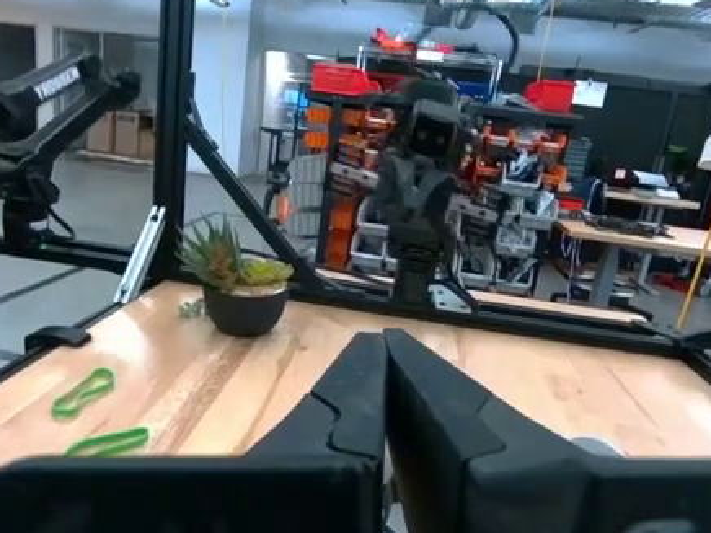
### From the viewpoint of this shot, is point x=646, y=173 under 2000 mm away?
no

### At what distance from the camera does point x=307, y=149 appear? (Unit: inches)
109.7 in

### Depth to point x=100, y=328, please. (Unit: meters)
0.569 m

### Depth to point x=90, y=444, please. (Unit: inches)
15.0 in

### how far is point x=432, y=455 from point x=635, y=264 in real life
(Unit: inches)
158.1 in

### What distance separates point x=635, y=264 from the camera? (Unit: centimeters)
362.7 cm

